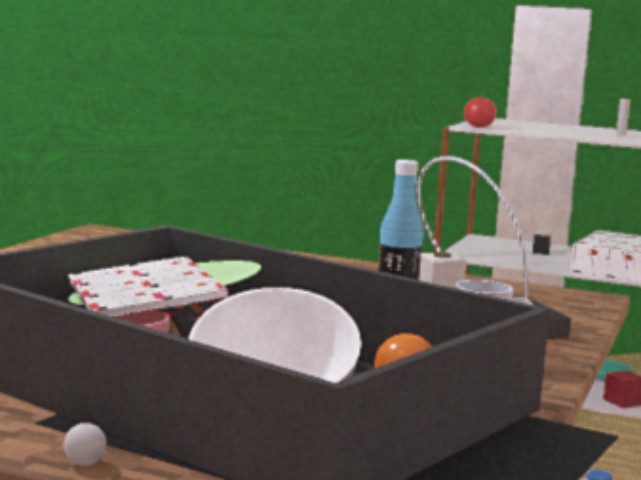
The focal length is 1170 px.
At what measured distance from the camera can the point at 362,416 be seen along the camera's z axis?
103.7 cm

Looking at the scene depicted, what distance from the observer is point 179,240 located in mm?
1638

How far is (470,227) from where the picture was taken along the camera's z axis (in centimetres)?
283.7

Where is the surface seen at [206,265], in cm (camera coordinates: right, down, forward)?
(-15.3, 3.5, 156.5)

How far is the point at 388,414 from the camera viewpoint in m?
1.073

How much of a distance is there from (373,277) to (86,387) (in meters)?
0.404

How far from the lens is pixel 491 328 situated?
3.997 ft

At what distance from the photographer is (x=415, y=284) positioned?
140.5 cm

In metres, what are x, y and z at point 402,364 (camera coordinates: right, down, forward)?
(0.076, 0.115, 1.077)

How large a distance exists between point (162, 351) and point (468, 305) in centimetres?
40.4

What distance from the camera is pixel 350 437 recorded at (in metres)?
1.028

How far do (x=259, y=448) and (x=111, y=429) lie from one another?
0.657ft

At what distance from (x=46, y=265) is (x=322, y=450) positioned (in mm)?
600

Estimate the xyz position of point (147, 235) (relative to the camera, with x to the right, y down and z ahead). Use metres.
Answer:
(-0.240, -0.006, 1.618)

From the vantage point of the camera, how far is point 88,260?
153.8 cm

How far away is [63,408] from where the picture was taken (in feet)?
4.035
